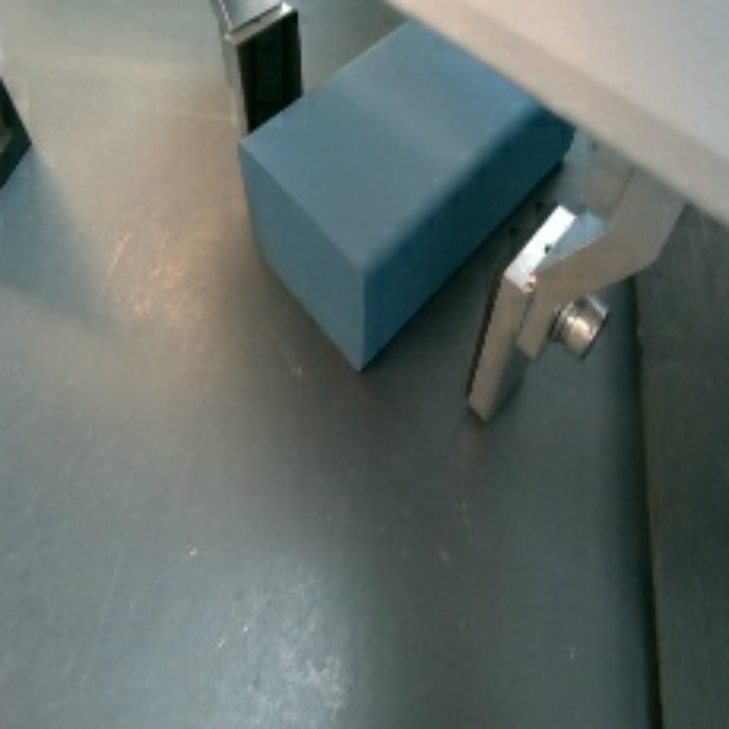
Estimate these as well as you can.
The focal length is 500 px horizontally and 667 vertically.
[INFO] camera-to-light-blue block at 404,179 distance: 12.2 centimetres.
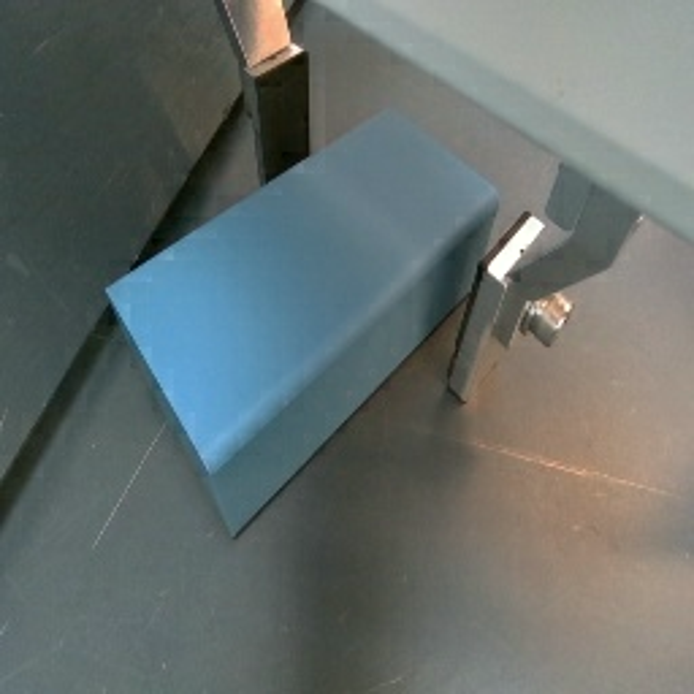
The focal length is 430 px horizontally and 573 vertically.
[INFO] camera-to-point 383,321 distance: 10.7 centimetres.
